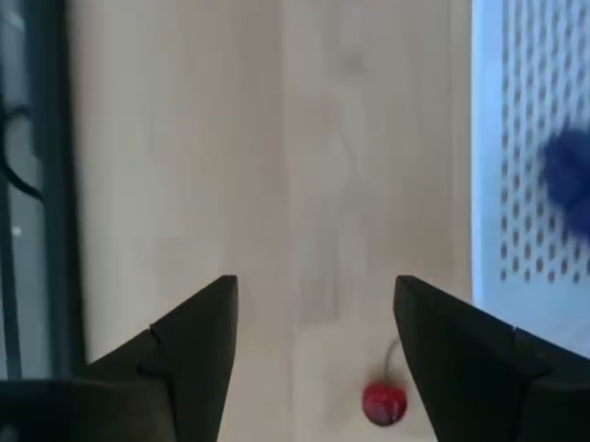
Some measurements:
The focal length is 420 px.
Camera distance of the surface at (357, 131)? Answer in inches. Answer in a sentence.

Looking through the camera, the surface at (357, 131) is about 9.7 in away.

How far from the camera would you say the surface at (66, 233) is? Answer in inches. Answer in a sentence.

The distance between the lens and the surface at (66, 233) is 11.6 in.

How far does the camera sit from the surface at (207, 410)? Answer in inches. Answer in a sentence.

The surface at (207, 410) has a depth from the camera of 3.0 in.

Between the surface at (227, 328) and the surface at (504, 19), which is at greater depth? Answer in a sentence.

When the surface at (227, 328) and the surface at (504, 19) are compared by camera distance, the farther is the surface at (504, 19).

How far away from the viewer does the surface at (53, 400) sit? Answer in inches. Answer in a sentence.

The range from the camera to the surface at (53, 400) is 1.3 in.

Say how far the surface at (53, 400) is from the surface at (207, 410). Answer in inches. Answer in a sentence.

Between the surface at (53, 400) and the surface at (207, 410), the distance is 1.9 in.

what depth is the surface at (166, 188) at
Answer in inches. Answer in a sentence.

The distance from the camera to the surface at (166, 188) is 11.2 in.

